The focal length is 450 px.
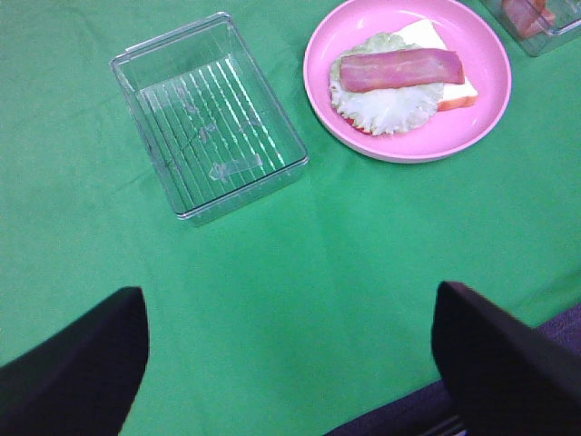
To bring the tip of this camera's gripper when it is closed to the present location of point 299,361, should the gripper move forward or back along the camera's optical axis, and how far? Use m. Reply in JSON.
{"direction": "forward", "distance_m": 0.268}

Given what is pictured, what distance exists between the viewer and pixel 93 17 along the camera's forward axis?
53.9 centimetres

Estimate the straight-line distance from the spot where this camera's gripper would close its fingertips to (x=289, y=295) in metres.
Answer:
0.295

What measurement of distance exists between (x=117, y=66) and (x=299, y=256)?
266 mm

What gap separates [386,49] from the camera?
0.474 m

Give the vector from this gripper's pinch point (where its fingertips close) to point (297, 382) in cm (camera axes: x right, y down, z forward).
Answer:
(0.7, 12.5, 26.2)

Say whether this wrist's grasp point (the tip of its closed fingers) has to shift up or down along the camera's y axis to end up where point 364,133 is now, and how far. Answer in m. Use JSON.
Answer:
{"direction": "up", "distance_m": 0.097}

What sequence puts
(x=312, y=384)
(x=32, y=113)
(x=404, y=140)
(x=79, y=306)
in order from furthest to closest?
(x=32, y=113)
(x=404, y=140)
(x=79, y=306)
(x=312, y=384)

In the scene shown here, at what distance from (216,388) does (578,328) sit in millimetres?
334

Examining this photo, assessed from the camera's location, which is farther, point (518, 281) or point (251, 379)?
point (518, 281)

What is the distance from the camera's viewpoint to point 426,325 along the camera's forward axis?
0.399 meters

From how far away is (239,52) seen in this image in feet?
1.580

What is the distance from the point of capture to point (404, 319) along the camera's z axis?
401mm

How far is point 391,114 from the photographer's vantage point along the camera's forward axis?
0.449 m

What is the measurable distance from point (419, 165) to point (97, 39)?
1.289 feet

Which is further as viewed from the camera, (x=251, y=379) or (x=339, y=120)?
(x=339, y=120)

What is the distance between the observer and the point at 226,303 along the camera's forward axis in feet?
1.340

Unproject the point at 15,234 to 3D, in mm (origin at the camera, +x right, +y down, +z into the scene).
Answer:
(-264, 35, 437)

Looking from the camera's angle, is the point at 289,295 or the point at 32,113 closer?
the point at 289,295

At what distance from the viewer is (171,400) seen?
37.9 centimetres

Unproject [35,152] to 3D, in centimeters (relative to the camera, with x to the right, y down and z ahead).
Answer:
(-26.4, -4.8, 47.2)

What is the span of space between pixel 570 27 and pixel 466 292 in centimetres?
47.4

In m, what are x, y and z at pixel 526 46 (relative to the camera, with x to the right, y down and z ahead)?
(0.264, -0.168, 0.501)

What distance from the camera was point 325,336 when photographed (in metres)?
0.397

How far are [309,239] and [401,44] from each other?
0.232 metres

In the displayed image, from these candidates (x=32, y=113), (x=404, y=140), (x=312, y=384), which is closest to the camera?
(x=312, y=384)

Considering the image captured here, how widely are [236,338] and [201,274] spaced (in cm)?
6.7
